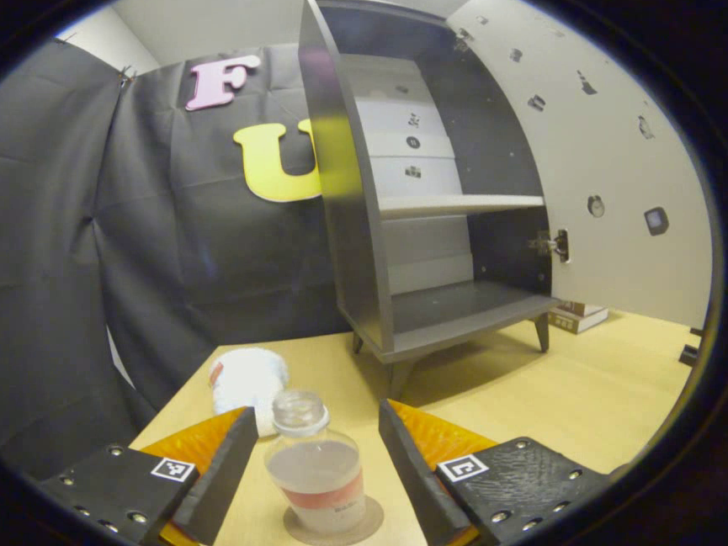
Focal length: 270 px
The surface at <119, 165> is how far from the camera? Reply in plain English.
The distance from the camera to the surface at <119, 165> is 57.2 centimetres.

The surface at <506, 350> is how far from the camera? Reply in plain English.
The distance from the camera to the surface at <506, 350> is 52.7 centimetres.

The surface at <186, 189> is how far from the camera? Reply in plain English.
The distance from the camera to the surface at <186, 189> is 65.5 centimetres.

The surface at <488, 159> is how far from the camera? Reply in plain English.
The distance from the camera to the surface at <488, 159> is 54.0 centimetres.

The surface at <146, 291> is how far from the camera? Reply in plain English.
The distance from the camera to the surface at <146, 291> is 64.6 centimetres.

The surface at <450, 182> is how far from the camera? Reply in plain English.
The distance from the camera to the surface at <450, 182> is 66.6 centimetres.

